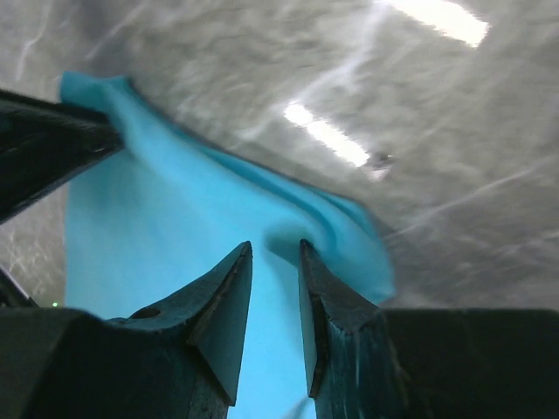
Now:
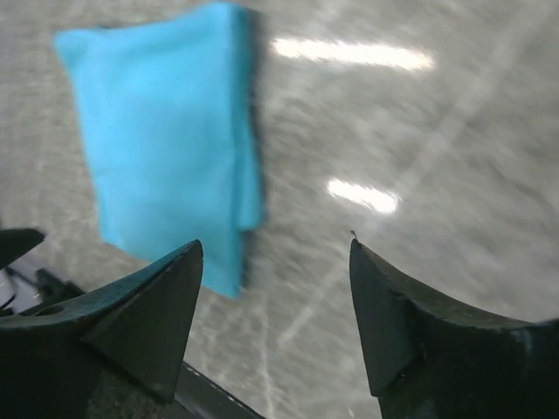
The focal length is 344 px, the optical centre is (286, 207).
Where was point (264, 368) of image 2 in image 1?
out of view
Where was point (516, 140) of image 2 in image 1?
out of view
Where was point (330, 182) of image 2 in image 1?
out of view
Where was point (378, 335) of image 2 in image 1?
on the gripper
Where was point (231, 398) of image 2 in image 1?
out of view
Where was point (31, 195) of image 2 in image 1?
out of view
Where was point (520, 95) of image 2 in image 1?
out of view
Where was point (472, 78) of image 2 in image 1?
out of view
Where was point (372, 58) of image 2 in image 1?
out of view
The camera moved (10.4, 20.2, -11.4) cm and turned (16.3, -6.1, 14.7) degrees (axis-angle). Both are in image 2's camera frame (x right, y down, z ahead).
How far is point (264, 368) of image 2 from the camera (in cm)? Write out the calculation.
In image 1: out of view, so can't triangulate
Depth ≈ 33.7 cm
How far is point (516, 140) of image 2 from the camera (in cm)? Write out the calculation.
In image 1: out of view, so can't triangulate
Depth ≈ 18.3 cm
